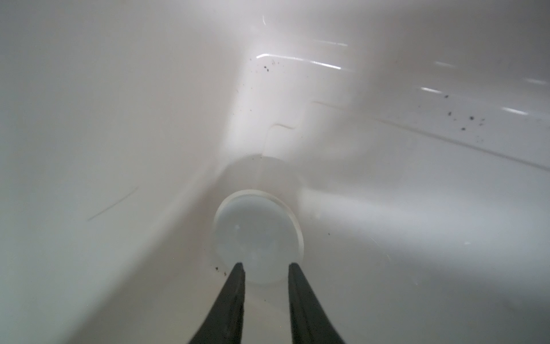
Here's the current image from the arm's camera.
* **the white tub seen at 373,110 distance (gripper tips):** 0.107 m
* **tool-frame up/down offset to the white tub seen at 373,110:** 0.063 m up
